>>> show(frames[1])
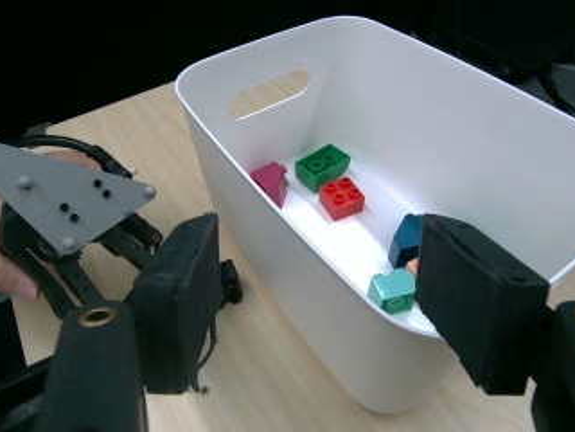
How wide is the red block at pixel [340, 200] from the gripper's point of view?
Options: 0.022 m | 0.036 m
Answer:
0.036 m
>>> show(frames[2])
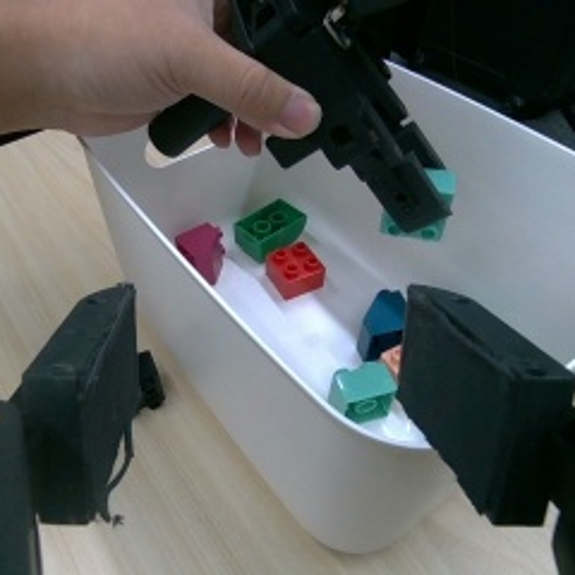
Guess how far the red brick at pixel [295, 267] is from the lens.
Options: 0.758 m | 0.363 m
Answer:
0.363 m
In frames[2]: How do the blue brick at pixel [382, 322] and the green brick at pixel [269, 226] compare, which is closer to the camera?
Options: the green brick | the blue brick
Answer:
the blue brick
